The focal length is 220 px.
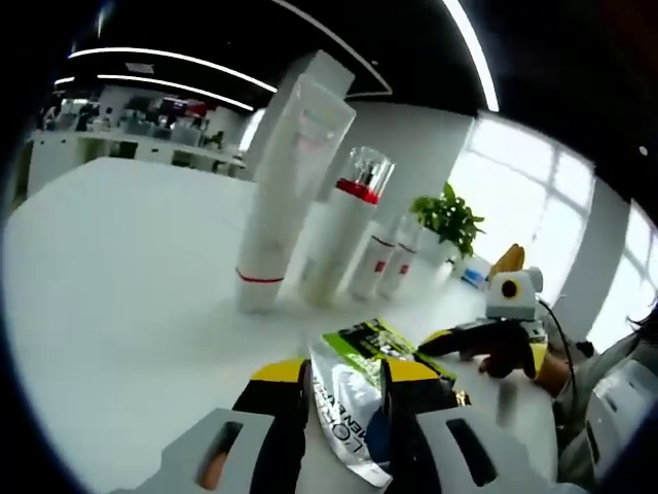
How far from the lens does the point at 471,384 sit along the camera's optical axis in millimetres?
193

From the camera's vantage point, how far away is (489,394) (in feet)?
0.594

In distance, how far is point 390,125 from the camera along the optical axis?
107.94 inches

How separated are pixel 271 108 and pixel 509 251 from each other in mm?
3050

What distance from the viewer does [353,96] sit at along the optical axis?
3.111m

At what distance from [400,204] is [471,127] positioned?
147.6 centimetres

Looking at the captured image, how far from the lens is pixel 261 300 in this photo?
174 millimetres

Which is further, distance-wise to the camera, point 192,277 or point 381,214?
point 381,214

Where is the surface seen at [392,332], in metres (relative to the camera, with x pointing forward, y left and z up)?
(0.228, -0.057, -0.081)

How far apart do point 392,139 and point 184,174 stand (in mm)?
2908

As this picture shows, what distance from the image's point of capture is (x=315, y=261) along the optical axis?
22.3 centimetres

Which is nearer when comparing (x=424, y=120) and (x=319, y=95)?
(x=319, y=95)

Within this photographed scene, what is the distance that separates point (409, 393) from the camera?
69mm

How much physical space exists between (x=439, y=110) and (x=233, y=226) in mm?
3201

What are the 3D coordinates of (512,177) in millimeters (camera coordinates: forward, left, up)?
(1780, -1959, 935)

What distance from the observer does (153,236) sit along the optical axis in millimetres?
187

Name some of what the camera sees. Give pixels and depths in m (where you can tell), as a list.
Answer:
- potted plant (450,197): 0.938 m
- tall white tube (283,190): 0.141 m
- white table (124,268)

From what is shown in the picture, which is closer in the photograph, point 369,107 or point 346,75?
point 346,75
